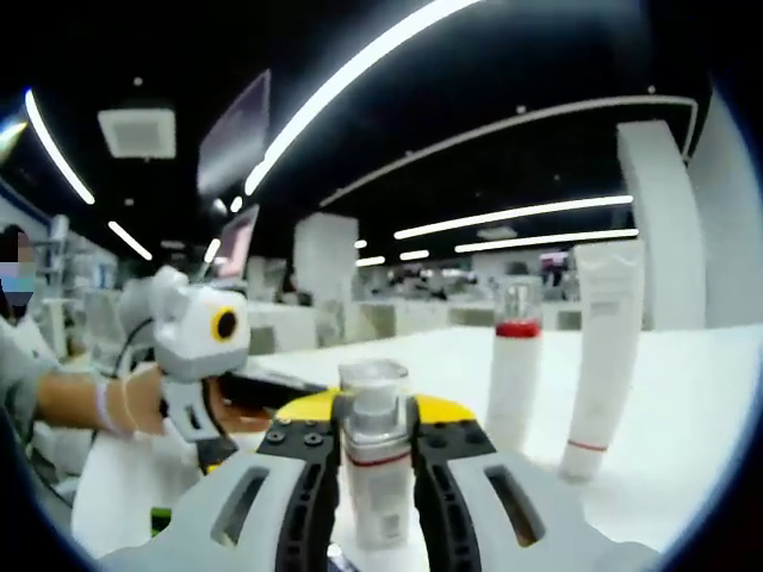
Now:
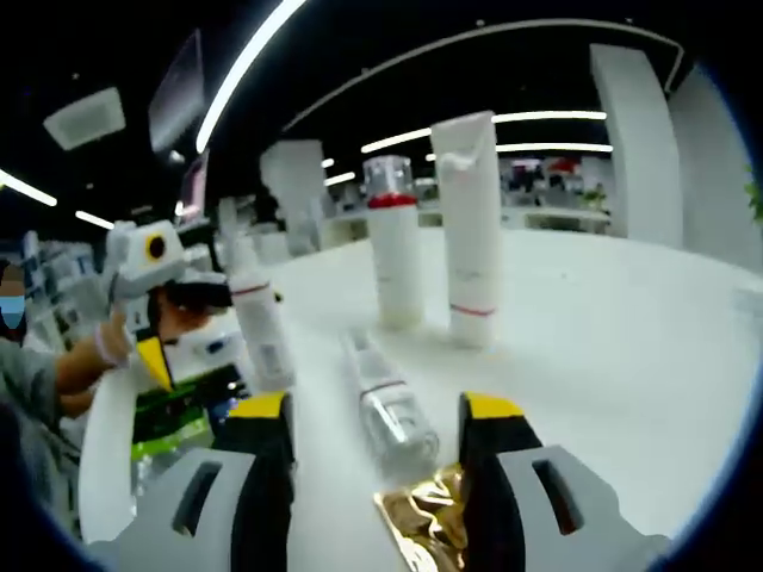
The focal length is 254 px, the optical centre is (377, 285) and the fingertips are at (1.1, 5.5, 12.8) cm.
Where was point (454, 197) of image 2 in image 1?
[599, 330]
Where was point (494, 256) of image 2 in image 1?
[625, 394]
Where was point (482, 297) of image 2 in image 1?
[606, 433]
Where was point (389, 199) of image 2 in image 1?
[523, 329]
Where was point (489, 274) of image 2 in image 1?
[614, 410]
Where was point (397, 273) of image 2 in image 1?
[517, 411]
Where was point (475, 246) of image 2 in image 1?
[608, 380]
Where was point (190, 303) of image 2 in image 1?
[244, 399]
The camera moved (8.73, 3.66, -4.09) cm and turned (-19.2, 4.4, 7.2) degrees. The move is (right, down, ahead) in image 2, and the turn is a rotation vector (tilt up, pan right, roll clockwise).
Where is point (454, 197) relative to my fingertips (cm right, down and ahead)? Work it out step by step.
In image 1: (599, 330)
Lens distortion: too large to triangulate
Depth by eye ≈ 17.3 cm
Right of the camera ≈ 5.7 cm
Down from the camera ≈ -6.5 cm
From the fingertips = (right, down, depth) - fingertips = (5.7, -6.5, 17.3) - (1.1, 5.5, 12.8) = (4.6, -12.0, 4.5) cm
Between the fingers? no
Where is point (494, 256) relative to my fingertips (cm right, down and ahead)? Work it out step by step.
In image 1: (625, 394)
Lens distortion: too large to triangulate
Depth by eye ≈ 17.0 cm
Right of the camera ≈ 8.5 cm
Down from the camera ≈ -2.1 cm
From the fingertips = (right, down, depth) - fingertips = (8.5, -2.1, 17.0) - (1.1, 5.5, 12.8) = (7.4, -7.6, 4.2) cm
Between the fingers? no
